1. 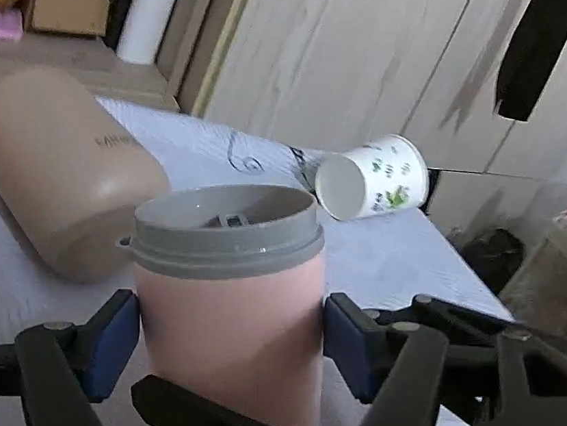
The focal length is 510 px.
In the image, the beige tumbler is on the left.
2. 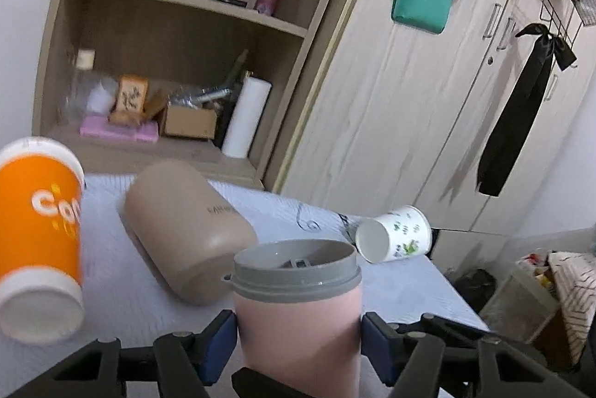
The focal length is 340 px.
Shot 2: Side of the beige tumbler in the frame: left.
